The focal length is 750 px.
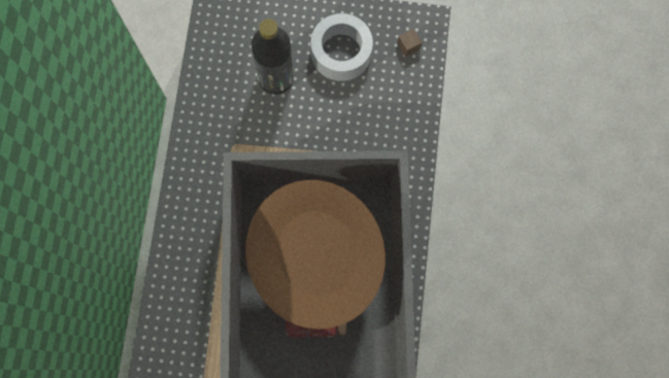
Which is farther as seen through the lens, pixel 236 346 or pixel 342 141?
pixel 342 141

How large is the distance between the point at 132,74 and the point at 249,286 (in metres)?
0.782

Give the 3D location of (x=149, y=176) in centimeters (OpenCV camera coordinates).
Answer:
(-52.8, -3.5, 215.3)

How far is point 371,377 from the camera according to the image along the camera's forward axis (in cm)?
131.0

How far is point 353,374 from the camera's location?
131.1cm

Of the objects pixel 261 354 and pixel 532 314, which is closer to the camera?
pixel 261 354

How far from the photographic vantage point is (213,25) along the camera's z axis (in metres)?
1.466

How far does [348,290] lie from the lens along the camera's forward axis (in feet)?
3.960

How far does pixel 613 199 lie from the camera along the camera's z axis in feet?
7.219

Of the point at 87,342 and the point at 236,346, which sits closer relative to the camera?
the point at 236,346

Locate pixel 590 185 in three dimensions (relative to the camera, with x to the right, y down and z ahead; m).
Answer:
(0.745, -0.009, 2.209)

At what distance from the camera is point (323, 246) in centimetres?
122.2

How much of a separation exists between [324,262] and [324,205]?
9.3cm

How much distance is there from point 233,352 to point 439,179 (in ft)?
3.721

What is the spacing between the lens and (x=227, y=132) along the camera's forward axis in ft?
4.644

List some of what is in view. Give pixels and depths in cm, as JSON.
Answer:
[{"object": "cube", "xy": [409, 42], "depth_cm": 142.9}, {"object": "bottle", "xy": [272, 58], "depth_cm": 128.1}, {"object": "plate", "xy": [314, 254], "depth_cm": 122.8}]

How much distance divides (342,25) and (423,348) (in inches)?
40.46

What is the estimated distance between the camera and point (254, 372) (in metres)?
1.308
